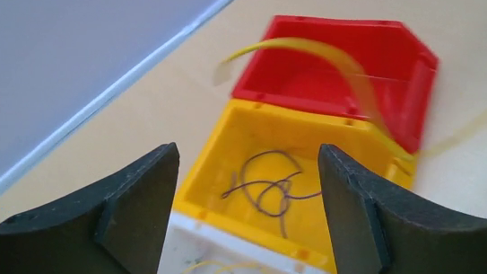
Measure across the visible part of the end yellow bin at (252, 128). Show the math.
Real size ≈ 12.0 cm
Opposite edges: (269, 248), (325, 115)
Size in the image = √((325 - 269)² + (248 - 115)²) = 144 px
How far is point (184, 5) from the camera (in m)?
0.567
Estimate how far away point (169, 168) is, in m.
0.137
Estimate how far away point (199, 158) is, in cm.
31.6
